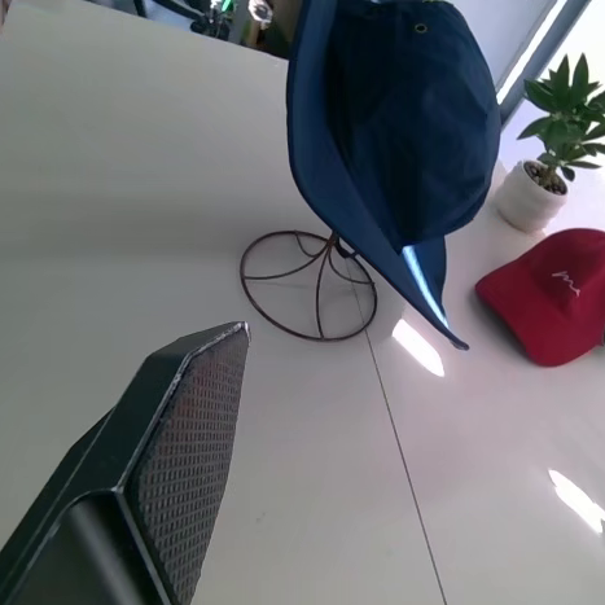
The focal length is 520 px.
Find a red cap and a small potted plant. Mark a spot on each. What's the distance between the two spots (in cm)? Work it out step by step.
Red cap: pixel (560, 292), depth ~ 67.7 cm
Small potted plant: pixel (555, 150), depth ~ 80.3 cm
Gap in the image plane ~ 23.1 cm
Depth gap = 80.3 - 67.7 = 12.6 cm
Total distance = sqrt(gap in the image plane**2 + depth gap**2) = sqrt(23.1**2 + 12.6**2) = 26.3 cm
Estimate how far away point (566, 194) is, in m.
0.84
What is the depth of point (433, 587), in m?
0.40
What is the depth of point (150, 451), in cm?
6.3
